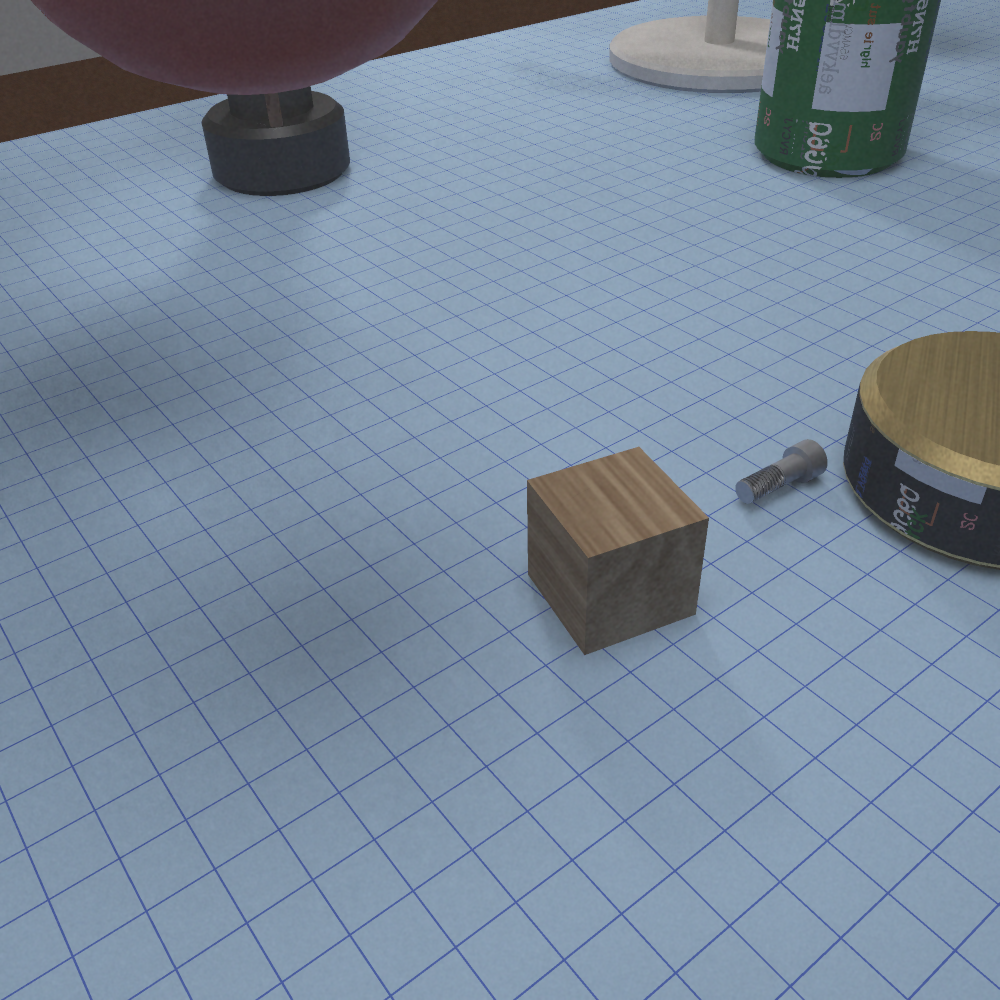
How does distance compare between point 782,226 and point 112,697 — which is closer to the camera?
point 112,697

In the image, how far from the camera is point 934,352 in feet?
1.013

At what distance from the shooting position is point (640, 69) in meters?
0.652

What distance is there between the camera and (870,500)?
296 mm

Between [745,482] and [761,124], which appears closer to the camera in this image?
[745,482]

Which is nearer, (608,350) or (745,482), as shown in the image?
(745,482)

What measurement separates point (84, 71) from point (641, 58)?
13.718 ft

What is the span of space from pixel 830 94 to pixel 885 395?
26.6 centimetres

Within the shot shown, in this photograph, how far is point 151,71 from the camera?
0.504 ft

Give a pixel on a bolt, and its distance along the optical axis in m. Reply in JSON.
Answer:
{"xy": [785, 471], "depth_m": 0.305}

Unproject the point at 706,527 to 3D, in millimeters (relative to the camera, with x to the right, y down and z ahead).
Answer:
(53, 7, 251)

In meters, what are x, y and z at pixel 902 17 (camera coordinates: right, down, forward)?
(0.191, -0.229, 0.465)

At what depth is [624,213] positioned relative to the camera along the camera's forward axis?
0.488 meters

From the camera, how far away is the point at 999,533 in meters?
0.269

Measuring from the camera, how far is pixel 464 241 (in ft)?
1.534

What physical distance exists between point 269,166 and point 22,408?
0.207 metres

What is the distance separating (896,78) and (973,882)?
1.347 ft

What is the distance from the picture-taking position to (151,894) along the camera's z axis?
0.210 meters
